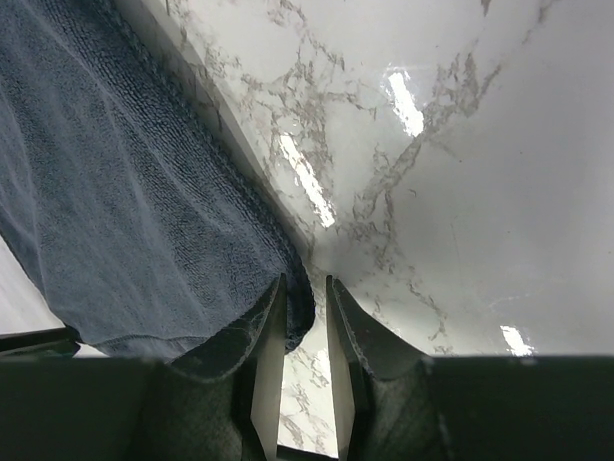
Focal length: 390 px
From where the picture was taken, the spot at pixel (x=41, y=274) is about 31 centimeters away.
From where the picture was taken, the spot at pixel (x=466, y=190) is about 11 centimeters away.
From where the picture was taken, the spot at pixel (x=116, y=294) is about 26 centimeters away.
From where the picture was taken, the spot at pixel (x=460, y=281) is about 12 centimeters away.
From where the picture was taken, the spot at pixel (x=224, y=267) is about 17 centimeters away.
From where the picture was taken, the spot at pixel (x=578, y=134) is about 9 centimeters away.
